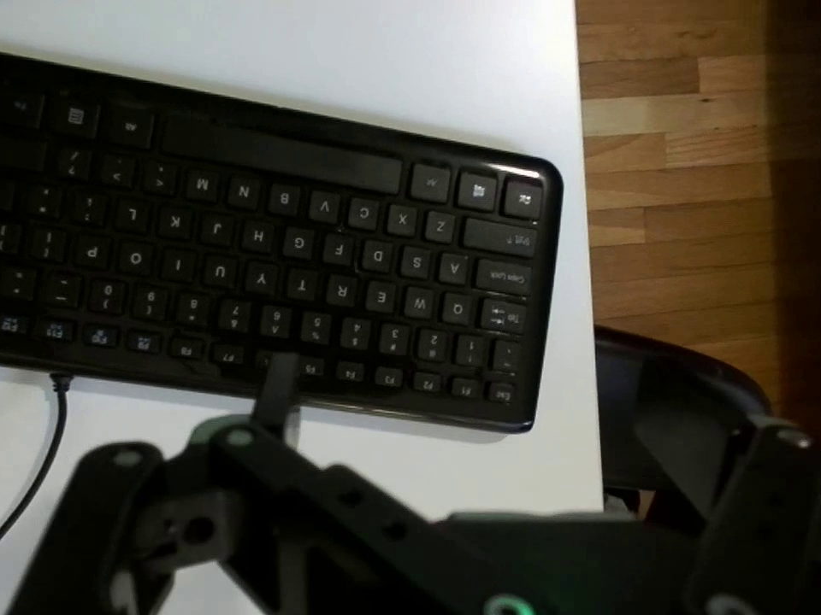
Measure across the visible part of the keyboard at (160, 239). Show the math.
Actual size ≈ 13.7 cm
Edges: (141, 381), (182, 89)
Size in pixels = √((182 - 141)² + (381 - 89)²) = 295 px
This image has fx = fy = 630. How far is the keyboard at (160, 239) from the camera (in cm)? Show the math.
Depth = focal length · actual size / size in pixels = 630 · 13.7 / 295 = 29.3 cm
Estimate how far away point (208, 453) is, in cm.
11.3
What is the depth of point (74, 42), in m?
0.296
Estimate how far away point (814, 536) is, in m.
0.085
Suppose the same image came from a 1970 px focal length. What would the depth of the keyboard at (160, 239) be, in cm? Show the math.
Depth = focal length · actual size / size in pixels = 1970 · 13.7 / 295 = 91.5 cm
